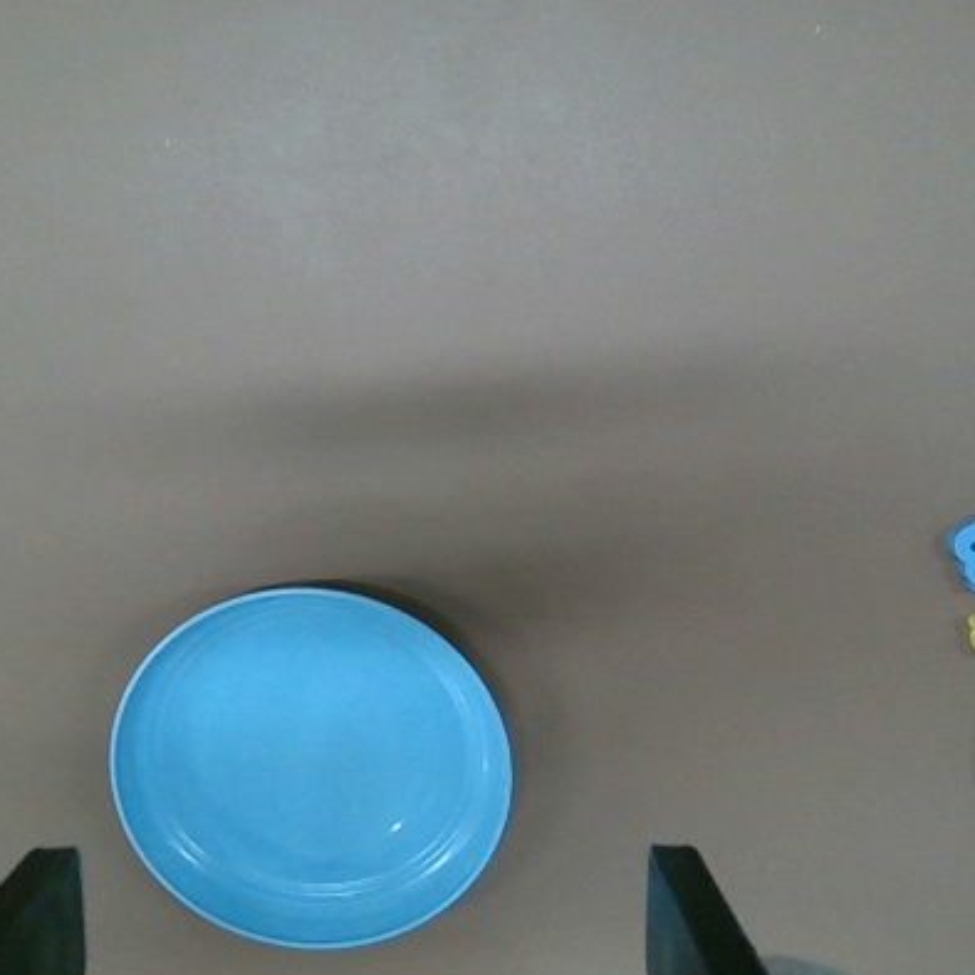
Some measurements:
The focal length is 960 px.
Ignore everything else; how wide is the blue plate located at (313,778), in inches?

7.8 in

